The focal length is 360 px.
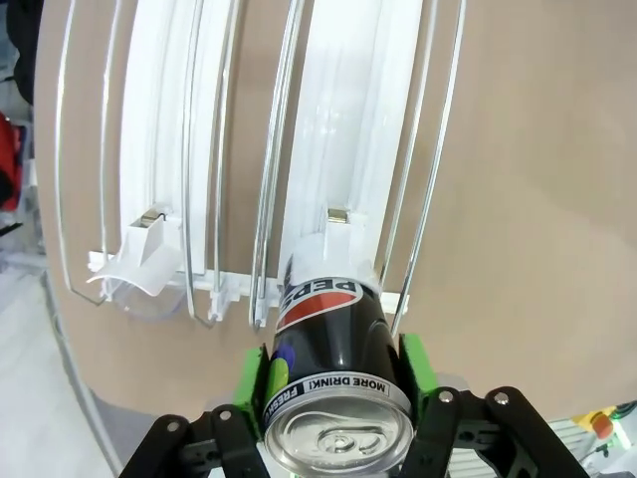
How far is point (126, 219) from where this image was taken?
232mm

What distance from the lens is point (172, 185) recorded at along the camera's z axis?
0.225 meters

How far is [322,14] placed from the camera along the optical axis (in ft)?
0.617

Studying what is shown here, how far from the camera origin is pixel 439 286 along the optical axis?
0.851 ft

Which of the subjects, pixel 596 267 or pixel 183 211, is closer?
pixel 183 211

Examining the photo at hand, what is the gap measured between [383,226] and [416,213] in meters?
0.024

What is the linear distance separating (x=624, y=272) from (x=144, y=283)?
39.6cm

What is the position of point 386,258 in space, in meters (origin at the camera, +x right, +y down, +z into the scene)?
(0.047, 0.009, 0.247)

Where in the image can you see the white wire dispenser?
[343,119]

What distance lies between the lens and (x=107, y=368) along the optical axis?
11.58 inches

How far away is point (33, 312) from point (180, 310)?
1.423 meters

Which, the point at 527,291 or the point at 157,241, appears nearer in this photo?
the point at 157,241

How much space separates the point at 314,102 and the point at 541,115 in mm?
161

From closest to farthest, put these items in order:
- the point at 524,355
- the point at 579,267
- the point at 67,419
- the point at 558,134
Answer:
the point at 558,134
the point at 579,267
the point at 524,355
the point at 67,419

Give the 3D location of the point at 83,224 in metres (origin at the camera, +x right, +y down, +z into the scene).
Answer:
(-0.183, -0.016, 0.239)

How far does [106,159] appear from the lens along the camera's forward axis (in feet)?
0.724

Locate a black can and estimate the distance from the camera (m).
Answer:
(333,388), 0.104 m

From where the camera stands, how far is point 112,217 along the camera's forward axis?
23.7cm

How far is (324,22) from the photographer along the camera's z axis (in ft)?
0.623

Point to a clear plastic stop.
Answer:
(149, 304)
